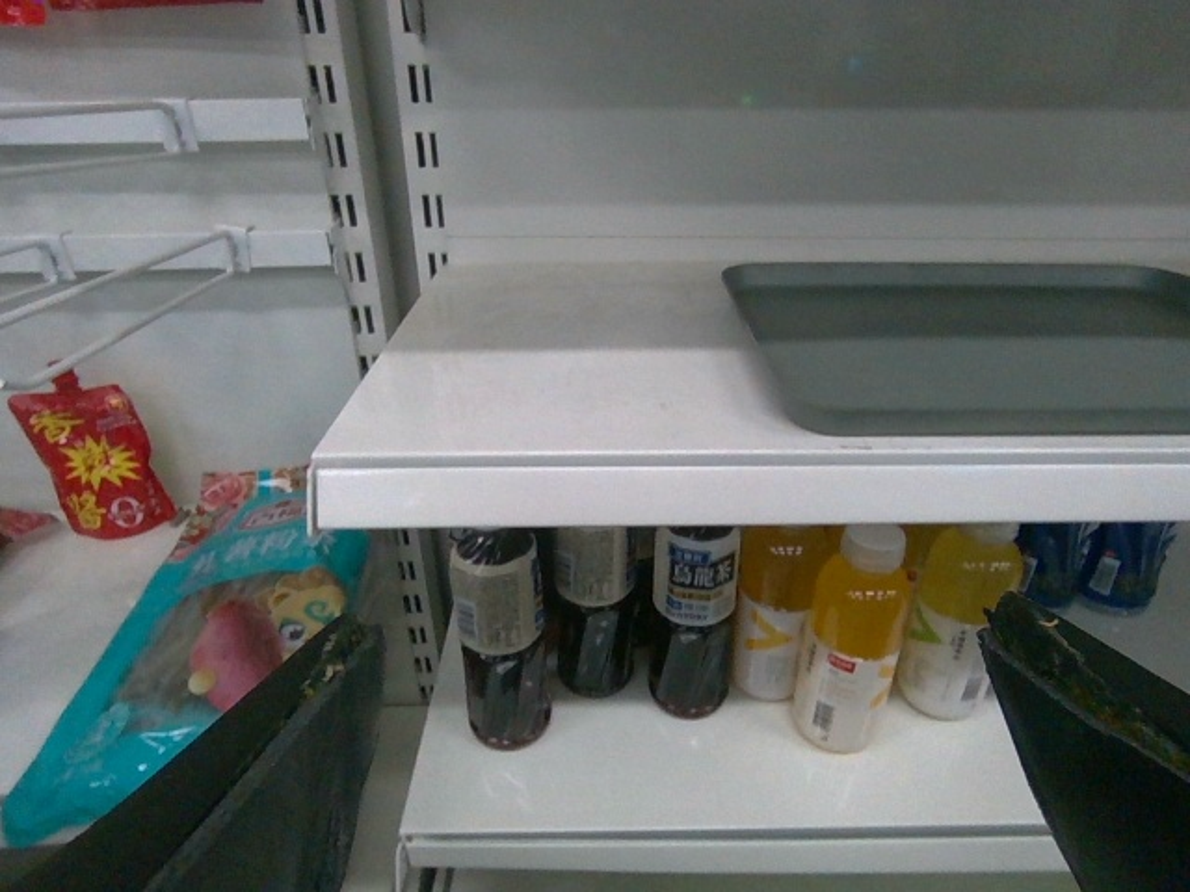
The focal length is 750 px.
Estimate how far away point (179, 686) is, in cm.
50.5
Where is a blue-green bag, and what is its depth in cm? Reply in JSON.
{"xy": [207, 634], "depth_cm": 53.7}
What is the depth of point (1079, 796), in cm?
8.4
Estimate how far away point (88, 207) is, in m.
0.613
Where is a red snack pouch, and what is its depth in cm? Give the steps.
Location: (84, 456)
Edge pixels: (58, 381), (137, 534)
Apparent span = √((137 - 58)² + (534 - 381)²) = 172 px
True span ≈ 15.7 cm
Distance from the camera = focal length × true span / apparent span = 750 × 15.7 / 172 = 68.5 cm
